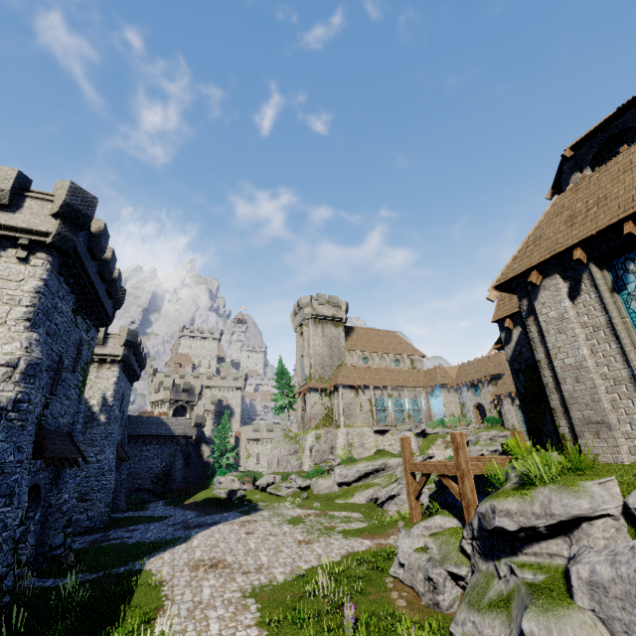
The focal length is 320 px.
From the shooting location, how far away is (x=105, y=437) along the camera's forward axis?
28406 millimetres

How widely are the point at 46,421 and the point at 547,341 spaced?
70.5 feet

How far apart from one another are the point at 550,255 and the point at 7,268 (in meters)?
20.5

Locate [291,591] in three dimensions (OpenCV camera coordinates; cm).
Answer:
(-94, 975, 1132)

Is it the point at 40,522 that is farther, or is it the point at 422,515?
the point at 40,522

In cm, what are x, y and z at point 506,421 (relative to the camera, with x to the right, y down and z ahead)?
(2165, 1194, 3656)

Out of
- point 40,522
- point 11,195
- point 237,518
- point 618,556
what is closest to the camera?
point 618,556

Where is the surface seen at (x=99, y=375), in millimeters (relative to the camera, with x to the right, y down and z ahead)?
(-20642, 5407, 30094)

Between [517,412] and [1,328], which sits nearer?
[1,328]

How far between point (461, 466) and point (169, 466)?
4681 cm

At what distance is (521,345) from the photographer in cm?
1389

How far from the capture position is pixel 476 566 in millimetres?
9195

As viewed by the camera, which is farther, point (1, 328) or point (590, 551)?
point (1, 328)

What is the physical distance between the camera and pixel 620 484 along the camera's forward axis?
23.4 ft

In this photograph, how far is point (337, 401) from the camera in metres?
43.8

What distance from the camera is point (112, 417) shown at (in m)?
29.3

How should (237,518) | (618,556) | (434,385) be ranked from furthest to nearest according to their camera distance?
(434,385), (237,518), (618,556)

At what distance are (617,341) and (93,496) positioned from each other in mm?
34779

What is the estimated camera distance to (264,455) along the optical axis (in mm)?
67562

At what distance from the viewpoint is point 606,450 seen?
8281 millimetres

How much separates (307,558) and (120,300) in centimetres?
2100

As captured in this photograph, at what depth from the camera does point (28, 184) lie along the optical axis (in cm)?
1488

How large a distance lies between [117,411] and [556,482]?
111ft
